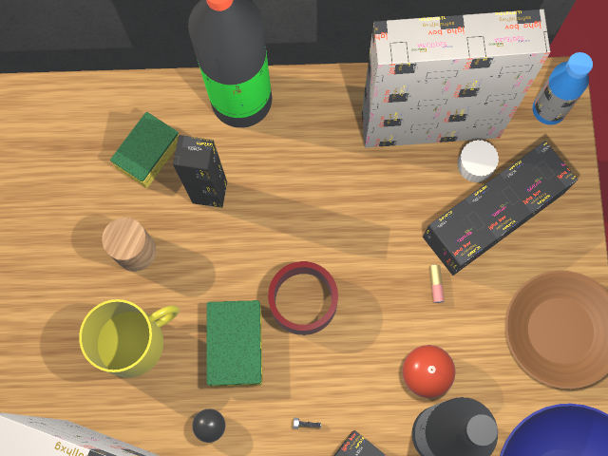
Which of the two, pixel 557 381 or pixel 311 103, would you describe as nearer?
pixel 557 381

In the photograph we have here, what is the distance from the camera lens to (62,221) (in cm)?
124.7

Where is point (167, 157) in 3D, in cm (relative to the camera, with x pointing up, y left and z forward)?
(9.9, 19.1, 125.6)

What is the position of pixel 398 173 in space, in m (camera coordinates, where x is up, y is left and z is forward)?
(0.076, -0.132, 1.257)

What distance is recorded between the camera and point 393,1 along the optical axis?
135.8 centimetres

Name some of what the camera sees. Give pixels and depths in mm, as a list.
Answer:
- sponge (145,149): 1231 mm
- plate (560,329): 1198 mm

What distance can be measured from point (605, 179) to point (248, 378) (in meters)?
1.318

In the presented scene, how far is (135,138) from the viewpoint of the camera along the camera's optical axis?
1.235m

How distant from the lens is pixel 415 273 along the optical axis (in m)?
1.223

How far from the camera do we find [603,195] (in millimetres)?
2152

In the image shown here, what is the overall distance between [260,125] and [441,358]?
0.414 m

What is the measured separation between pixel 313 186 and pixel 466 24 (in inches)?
13.72

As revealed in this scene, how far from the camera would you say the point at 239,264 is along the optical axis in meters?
1.229

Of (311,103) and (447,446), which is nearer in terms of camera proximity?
(447,446)

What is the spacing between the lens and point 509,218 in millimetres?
1168

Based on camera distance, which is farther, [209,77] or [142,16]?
[142,16]

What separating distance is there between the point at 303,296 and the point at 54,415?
36.4 centimetres

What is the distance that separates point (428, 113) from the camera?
1.151 meters
